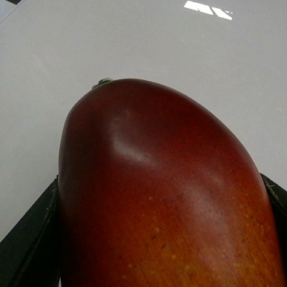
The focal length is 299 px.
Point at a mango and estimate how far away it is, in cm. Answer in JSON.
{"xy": [164, 190], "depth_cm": 6.8}
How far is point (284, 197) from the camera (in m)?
0.082
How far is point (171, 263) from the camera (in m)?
0.062
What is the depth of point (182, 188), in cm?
6.9
